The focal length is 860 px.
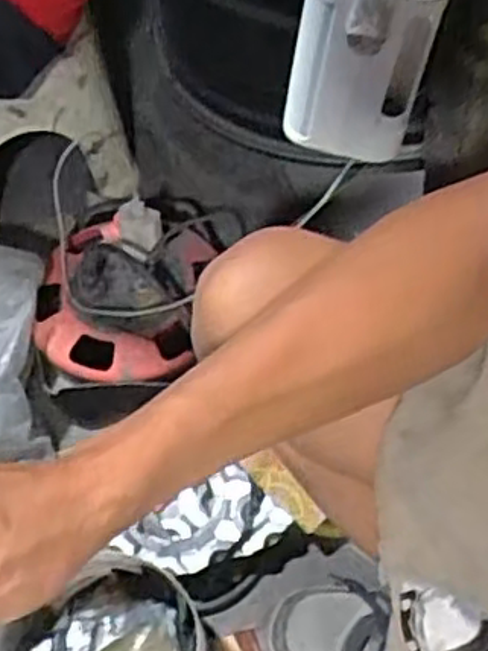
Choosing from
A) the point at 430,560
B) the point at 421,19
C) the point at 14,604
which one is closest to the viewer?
the point at 14,604

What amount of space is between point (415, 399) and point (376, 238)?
93 millimetres

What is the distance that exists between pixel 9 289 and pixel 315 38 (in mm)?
395

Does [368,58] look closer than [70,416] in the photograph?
Yes

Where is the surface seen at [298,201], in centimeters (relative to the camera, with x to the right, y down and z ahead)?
(6.5, -14.6, 100.1)

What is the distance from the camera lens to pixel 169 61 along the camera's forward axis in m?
1.111

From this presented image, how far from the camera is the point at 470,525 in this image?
0.497 metres

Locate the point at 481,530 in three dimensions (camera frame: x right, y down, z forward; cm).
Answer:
(13.7, 11.8, 49.7)

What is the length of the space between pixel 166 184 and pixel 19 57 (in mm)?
285

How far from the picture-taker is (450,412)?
46.9 cm

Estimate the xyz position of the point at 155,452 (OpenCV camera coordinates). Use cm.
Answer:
(-3.9, 5.6, 38.7)

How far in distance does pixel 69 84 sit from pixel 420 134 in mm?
397

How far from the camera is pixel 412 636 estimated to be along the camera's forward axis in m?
0.535

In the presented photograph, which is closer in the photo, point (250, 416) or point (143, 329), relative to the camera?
point (250, 416)

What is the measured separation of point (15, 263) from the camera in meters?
0.829

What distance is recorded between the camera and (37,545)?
0.365m

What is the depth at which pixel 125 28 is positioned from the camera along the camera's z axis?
3.736ft

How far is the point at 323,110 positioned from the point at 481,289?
276 mm

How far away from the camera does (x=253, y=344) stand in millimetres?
414

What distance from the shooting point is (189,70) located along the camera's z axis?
43.19 inches

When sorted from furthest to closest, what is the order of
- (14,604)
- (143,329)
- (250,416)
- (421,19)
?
(143,329), (421,19), (250,416), (14,604)

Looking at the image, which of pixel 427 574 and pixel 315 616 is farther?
pixel 315 616
